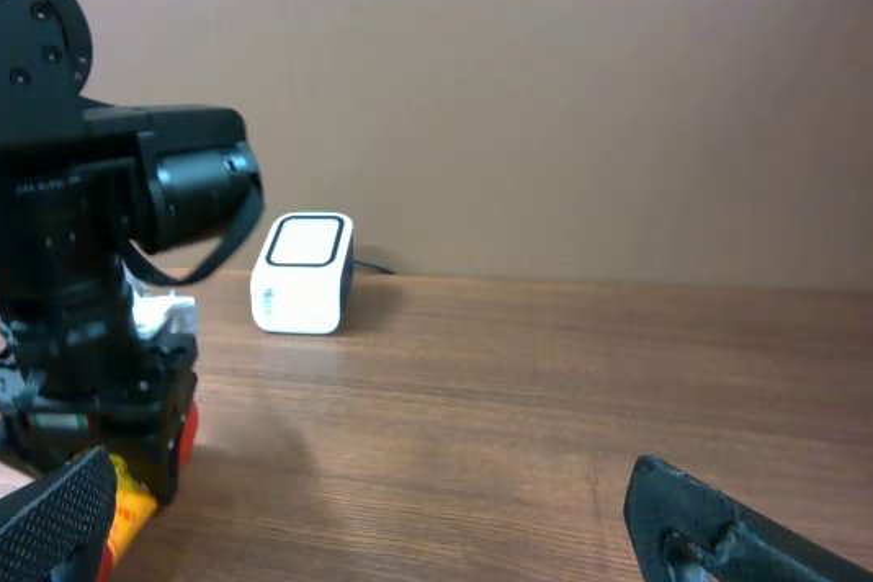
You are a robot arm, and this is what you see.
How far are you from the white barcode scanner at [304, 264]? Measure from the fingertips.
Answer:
43.6 centimetres
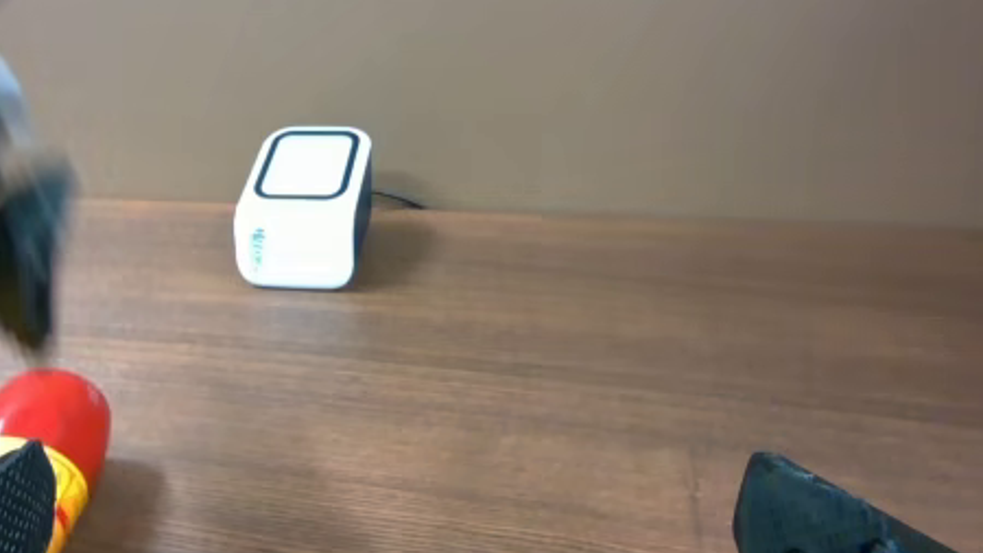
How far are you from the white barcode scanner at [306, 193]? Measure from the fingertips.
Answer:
43.8 centimetres
